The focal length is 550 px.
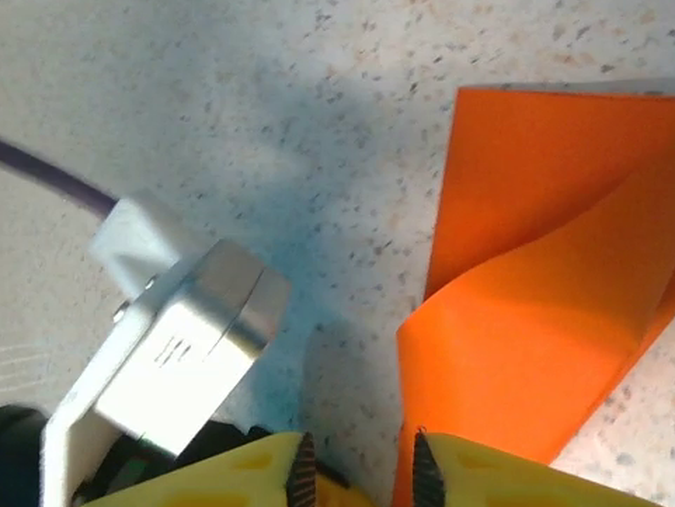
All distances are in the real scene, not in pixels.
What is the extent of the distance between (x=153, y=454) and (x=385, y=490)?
7.5cm

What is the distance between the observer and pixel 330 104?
7.25 inches

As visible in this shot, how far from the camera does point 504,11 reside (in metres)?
0.136

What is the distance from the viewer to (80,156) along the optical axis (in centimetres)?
35.2

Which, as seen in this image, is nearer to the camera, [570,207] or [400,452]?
[570,207]

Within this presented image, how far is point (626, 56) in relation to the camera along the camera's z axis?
117 mm

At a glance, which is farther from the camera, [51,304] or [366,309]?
[51,304]

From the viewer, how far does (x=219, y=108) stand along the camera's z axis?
232mm

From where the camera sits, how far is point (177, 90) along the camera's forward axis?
256 millimetres

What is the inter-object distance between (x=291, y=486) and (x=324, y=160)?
127 millimetres

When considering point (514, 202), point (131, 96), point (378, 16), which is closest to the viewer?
point (514, 202)

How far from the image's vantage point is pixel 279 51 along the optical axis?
0.201 meters

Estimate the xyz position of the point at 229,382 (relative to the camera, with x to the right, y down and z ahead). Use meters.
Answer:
(-0.024, 0.029, 0.123)

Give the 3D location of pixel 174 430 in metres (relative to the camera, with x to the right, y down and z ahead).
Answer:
(-0.038, 0.041, 0.128)

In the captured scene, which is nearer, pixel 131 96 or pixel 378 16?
pixel 378 16

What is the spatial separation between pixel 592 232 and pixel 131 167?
24.9 centimetres

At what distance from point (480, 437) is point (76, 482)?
0.106m

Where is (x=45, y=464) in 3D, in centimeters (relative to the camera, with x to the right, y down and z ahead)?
(-7.0, 5.1, 13.3)

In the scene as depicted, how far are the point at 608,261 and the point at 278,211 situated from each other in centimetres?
12.4

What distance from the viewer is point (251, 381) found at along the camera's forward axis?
23.2 centimetres

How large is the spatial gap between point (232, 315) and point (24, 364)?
0.461 meters

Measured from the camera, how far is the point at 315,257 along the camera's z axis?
0.196m

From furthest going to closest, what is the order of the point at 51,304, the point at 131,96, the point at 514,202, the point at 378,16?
1. the point at 51,304
2. the point at 131,96
3. the point at 378,16
4. the point at 514,202
